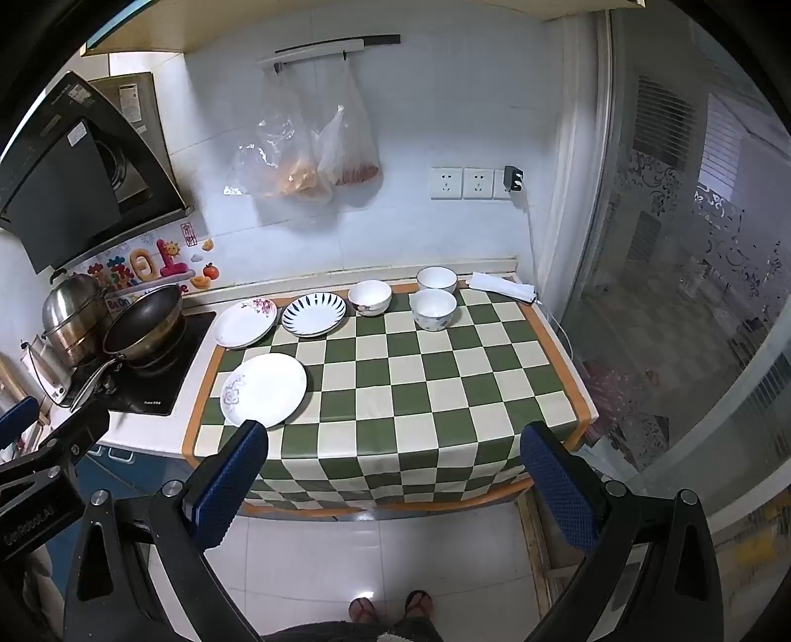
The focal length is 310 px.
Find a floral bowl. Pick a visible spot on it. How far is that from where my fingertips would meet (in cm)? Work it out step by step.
Where the fingertips would meet: at (396, 419), depth ≈ 12.9 cm
Floral bowl: at (370, 297), depth ≈ 79.9 cm
Forward = object depth - fingertip depth = 79.9 - 12.9 = 67.0 cm
Right of the fingertips ≈ -6.3 cm
Down from the fingertips ≈ -13.6 cm
Total distance = √(forward² + right² + down²) = √(67.0² + (-6.3)² + (-13.6)²) = 68.7 cm
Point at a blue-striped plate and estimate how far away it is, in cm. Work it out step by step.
Pixel: (314, 314)
Opposite edges: (282, 322), (346, 307)
Apparent size = √((346 - 282)² + (322 - 307)²) = 66 px
Real size ≈ 17.7 cm
Depth = focal length · real size / apparent size = 310 · 17.7 / 66 = 83.1 cm
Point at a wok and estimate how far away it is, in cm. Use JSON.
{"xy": [144, 324], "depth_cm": 73.0}
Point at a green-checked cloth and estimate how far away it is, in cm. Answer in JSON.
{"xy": [420, 395], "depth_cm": 61.1}
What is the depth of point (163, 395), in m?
0.623
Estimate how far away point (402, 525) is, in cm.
104.6
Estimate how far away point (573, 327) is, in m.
0.817
